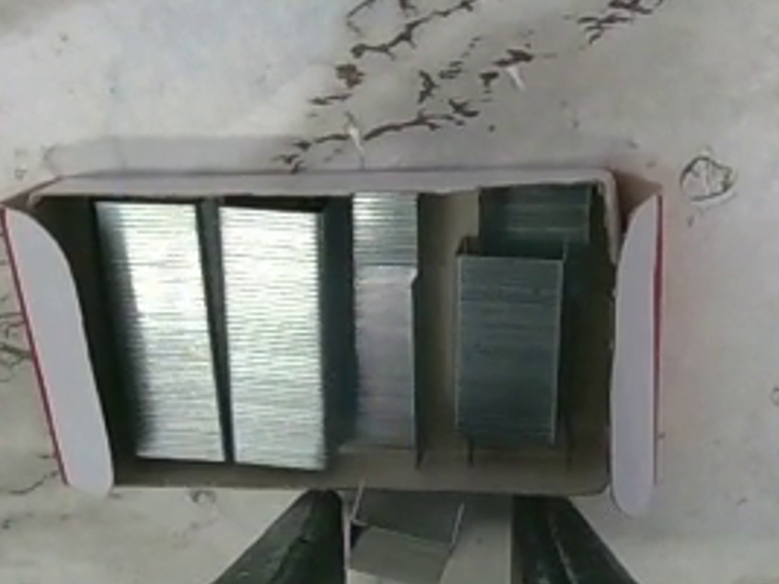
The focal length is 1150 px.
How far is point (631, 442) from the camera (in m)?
0.136
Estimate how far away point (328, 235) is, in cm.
13.0
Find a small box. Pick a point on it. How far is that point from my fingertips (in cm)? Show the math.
Where the fingertips would meet: pixel (428, 514), depth ≈ 14.9 cm
Small box: pixel (602, 454), depth ≈ 13.8 cm
Ahead = object depth - fingertip depth = 13.8 - 14.9 = -1.1 cm
Right of the fingertips ≈ 2.1 cm
Down from the fingertips ≈ -0.9 cm
Distance = √(ahead² + right² + down²) = √((-1.1)² + 2.1² + (-0.9)²) = 2.5 cm
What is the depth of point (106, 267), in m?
0.134
